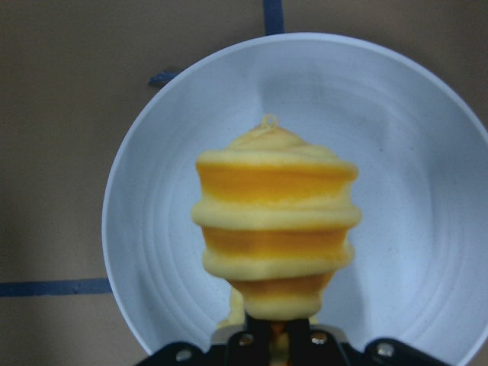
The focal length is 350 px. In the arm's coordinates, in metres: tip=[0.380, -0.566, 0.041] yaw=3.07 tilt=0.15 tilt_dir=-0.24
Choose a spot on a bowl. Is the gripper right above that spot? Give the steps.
Bowl: pixel (358, 99)
Going straight down, the gripper lands at: (271, 310)
Offset right in the image ≈ 0.043 m
Offset up in the image ≈ 0.096 m
Image right, in the arm's axes = (cos(yaw), sin(yaw)) = (cos(3.07), sin(3.07)) = (-0.997, 0.072)
Image up, in the arm's axes = (-sin(yaw), cos(yaw)) = (-0.072, -0.997)
Move = offset right * image right + offset up * image up = 0.043 * (-0.997, 0.072) + 0.096 * (-0.072, -0.997) = (-0.050, -0.093) m
Goal = tip + move = (0.380, -0.566) + (-0.050, -0.093) = (0.330, -0.659) m
Distance to move = sqrt((-0.050)^2 + (-0.093)^2) = 0.106 m
Lined up (within 0.02 m)? 0.106 >= 0.02, so no
